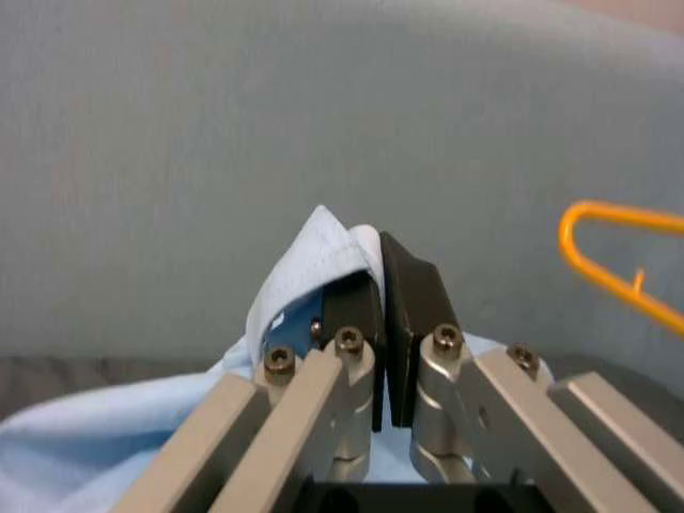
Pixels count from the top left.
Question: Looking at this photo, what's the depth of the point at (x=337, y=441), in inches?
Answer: Approx. 3.2in

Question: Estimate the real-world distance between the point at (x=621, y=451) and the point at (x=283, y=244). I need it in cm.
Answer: Approx. 39.7cm

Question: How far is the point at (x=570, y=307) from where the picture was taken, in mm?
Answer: Approx. 556mm

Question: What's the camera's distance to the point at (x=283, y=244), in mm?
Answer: Approx. 438mm

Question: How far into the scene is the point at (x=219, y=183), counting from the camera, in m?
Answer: Approx. 0.398m

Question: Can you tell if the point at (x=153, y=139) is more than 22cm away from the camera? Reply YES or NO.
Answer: YES

